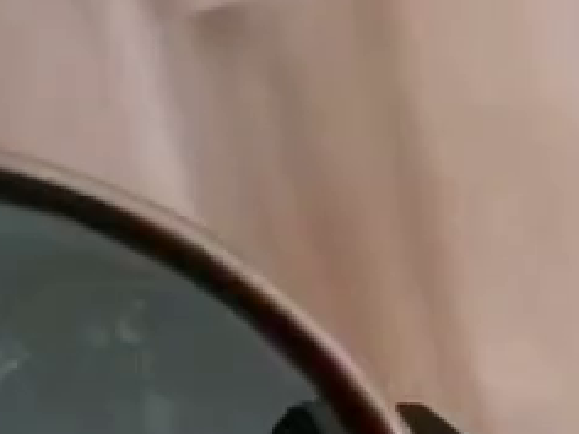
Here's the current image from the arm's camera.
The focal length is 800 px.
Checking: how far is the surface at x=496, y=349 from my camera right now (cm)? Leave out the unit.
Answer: 18.4
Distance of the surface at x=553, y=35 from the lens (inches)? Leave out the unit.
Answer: 7.4
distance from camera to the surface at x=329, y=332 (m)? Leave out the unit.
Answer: 0.180
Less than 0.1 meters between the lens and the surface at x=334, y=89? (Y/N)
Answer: N.
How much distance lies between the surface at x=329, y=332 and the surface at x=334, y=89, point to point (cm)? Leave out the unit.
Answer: 5.5
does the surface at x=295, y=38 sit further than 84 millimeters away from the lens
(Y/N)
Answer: Y.
